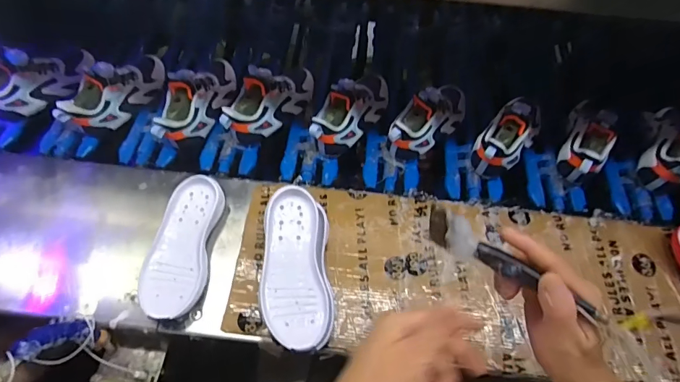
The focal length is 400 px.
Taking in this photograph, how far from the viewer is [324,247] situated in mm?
557

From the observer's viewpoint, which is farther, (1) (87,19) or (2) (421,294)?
(1) (87,19)

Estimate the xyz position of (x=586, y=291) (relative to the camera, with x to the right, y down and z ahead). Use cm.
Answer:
(19.4, 8.0, 31.8)

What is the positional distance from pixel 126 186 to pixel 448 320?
517 millimetres

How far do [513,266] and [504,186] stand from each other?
1.192 ft

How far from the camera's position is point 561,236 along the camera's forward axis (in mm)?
579

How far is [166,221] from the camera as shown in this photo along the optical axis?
569 millimetres

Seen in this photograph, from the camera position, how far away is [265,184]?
0.616 m

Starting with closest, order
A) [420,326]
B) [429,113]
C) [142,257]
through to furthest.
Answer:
[420,326], [142,257], [429,113]

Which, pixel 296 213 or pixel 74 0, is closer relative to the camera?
pixel 296 213

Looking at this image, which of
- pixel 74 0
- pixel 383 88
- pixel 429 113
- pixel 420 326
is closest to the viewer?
pixel 420 326

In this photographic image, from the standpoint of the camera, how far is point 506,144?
2.053 feet

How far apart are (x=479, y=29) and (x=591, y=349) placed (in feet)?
2.418

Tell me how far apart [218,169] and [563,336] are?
538 millimetres

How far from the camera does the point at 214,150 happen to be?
684mm

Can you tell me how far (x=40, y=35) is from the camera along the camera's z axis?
0.879 meters

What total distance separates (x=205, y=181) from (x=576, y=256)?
0.536 m

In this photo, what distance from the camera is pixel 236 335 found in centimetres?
51.5

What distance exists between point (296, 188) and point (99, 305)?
0.972 feet

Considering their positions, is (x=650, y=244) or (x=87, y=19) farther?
(x=87, y=19)

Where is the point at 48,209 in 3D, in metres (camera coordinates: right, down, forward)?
(-0.431, 0.027, 0.595)

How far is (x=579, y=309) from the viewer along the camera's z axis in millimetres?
313

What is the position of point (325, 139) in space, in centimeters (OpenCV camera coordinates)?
(-2.3, -8.1, 64.3)
